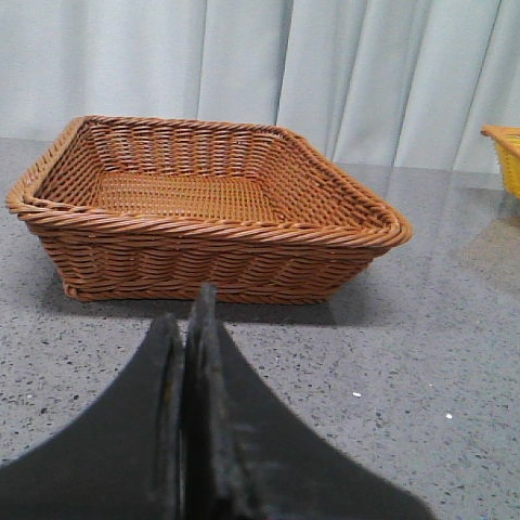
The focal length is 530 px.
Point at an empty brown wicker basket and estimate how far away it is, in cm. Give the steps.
Location: (203, 264)
Opposite edges: (6, 206), (400, 213)
Size in the image = √((400 − 6)² + (213 − 206)²) = 394 px
Actual size ≈ 23.9 cm
Distance from the camera = focal length × actual size / size in the image = 530 × 23.9 / 394 = 32.1 cm
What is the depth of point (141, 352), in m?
0.102
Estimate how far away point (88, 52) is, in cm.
72.6
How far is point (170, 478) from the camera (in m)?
0.066
